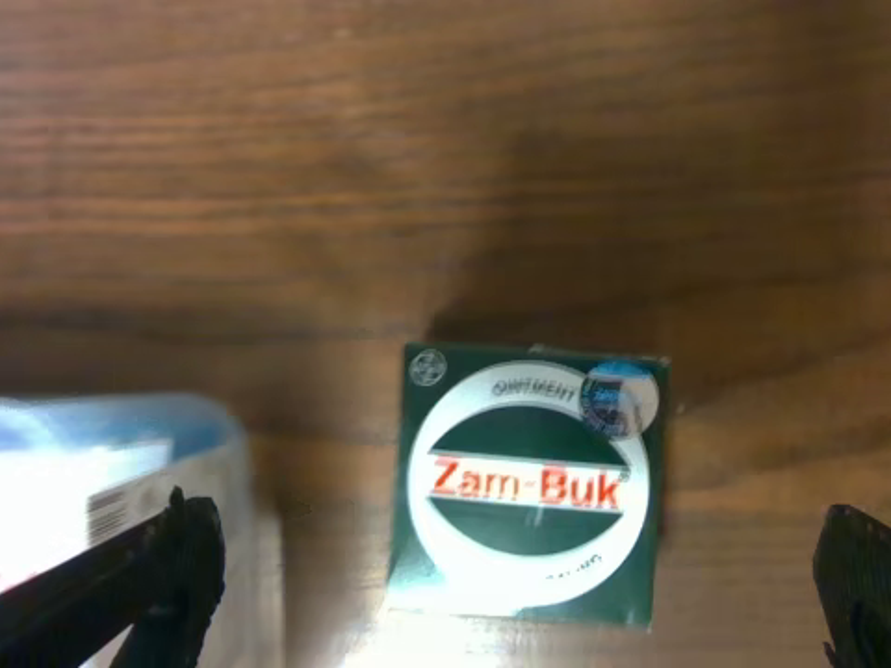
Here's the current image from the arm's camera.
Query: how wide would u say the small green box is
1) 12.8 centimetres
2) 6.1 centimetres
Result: 2) 6.1 centimetres
